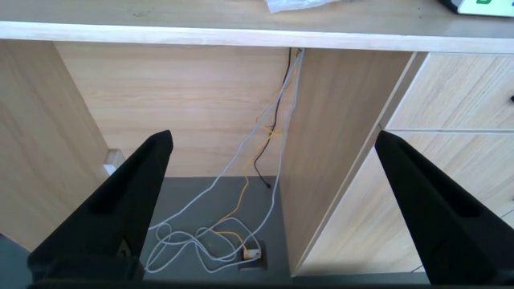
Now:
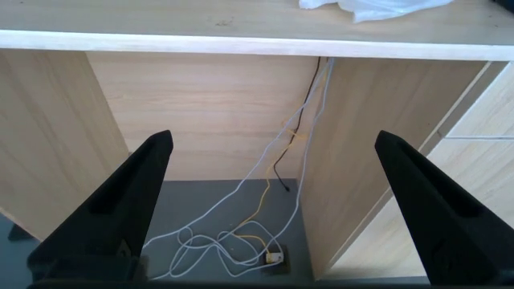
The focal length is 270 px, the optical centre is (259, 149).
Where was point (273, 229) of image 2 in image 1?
[251, 225]
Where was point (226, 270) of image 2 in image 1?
[203, 266]
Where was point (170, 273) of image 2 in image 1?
[147, 268]
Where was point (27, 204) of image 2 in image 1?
out of view
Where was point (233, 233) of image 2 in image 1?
[212, 229]
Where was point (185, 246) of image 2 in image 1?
[163, 242]
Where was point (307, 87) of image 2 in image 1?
[281, 83]
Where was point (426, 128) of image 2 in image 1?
[371, 121]
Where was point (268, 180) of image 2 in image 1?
[247, 177]
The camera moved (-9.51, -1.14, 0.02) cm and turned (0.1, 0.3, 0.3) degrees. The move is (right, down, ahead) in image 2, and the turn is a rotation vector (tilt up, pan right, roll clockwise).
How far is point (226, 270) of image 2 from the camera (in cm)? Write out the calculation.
Match in image 1: (203, 266)
Lens distortion: small
Without the rotation = (203, 266) rotated by (-0.1, -0.3, -0.3) degrees = (202, 267)
Parallax in x = 202 - 226 = -24 px
Pixels from centre = 202 - 259 = -57 px
Depth = (focal length · move right - pixels from centre · move ahead) / parallax = (270 · (-9.51) - (-57) · 0.02) / (-24) = (-2567.7 - (-1.14)) / (-24) = -2566.56 / (-24) = 106.9 cm
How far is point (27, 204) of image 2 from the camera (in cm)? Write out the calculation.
Match in image 1: out of view, so can't triangulate
Estimated depth ≈ 59.8 cm
